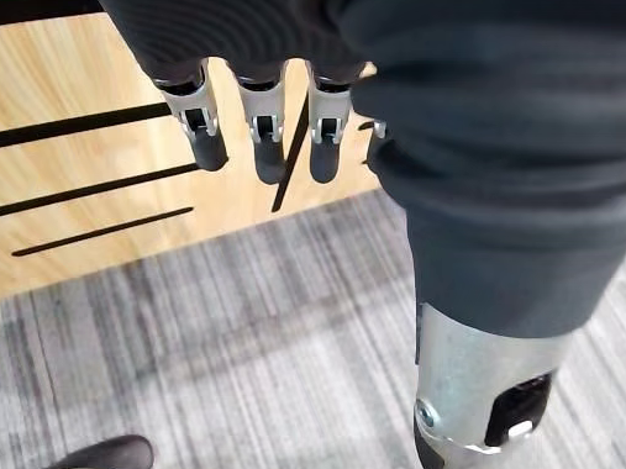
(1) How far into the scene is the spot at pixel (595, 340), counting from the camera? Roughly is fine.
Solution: Depth: 748 mm.
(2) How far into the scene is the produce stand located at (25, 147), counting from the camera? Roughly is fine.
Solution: Depth: 305 mm.
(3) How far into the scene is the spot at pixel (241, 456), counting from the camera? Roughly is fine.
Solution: Depth: 532 mm.
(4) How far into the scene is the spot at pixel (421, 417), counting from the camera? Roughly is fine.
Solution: Depth: 123 mm.
